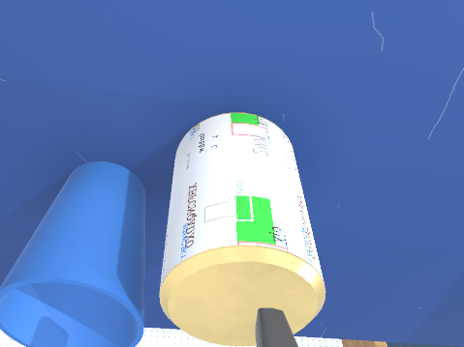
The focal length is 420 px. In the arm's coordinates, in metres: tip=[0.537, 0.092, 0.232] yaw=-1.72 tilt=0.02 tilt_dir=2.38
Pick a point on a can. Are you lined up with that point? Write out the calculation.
Can: pixel (237, 233)
Spot straight below the gripper: (152, 105)
Gap right in the image ≈ 0.046 m
Gap up in the image ≈ -0.001 m
Image right, in the arm's axes = (cos(yaw), sin(yaw)) = (cos(-1.72), sin(-1.72)) = (-0.149, -0.989)
Image up, in the arm's axes = (-sin(yaw), cos(yaw)) = (0.989, -0.149)
Move = gap right · image right + gap up · image up = 0.046 · (-0.149, -0.989) + (-0.001) · (0.989, -0.149) = (-0.008, -0.045) m
New position = tip + move = (0.537, 0.092) + (-0.008, -0.045) = (0.529, 0.047) m
Length of the move = √((-0.008)² + (-0.045)²) = 0.046 m
Lined up (within 0.02 m)? 0.046 ≥ 0.02, so no
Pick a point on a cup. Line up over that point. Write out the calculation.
Cup: pixel (84, 254)
Spot straight below the gripper: (152, 105)
Gap right in the image ≈ -0.026 m
Gap up in the image ≈ -0.032 m
Image right, in the arm's axes = (cos(yaw), sin(yaw)) = (cos(-1.72), sin(-1.72)) = (-0.149, -0.989)
Image up, in the arm's axes = (-sin(yaw), cos(yaw)) = (0.989, -0.149)
Move = gap right · image right + gap up · image up = -0.026 · (-0.149, -0.989) + (-0.032) · (0.989, -0.149) = (-0.028, 0.030) m
New position = tip + move = (0.537, 0.092) + (-0.028, 0.030) = (0.509, 0.122) m
Length of the move = √((-0.028)² + 0.030²) = 0.041 m
Lined up to begin with (within 0.02 m)? 0.041 ≥ 0.02, so no
